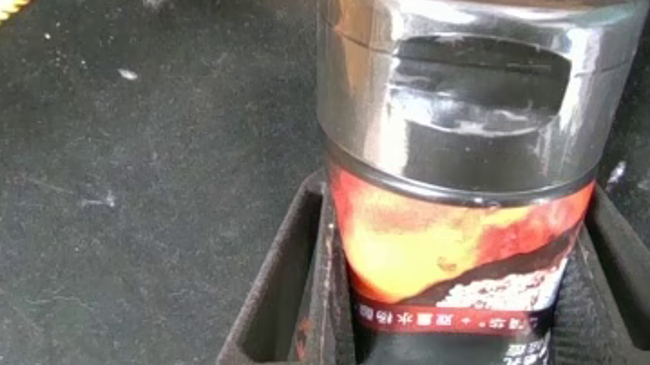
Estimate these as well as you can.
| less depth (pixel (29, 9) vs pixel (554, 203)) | pixel (554, 203) |
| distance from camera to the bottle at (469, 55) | 74 mm |
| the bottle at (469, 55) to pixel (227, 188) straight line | 77 mm |
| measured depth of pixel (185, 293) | 148 mm |
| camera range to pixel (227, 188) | 137 mm |
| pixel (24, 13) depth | 130 mm |
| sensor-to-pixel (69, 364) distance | 161 mm |
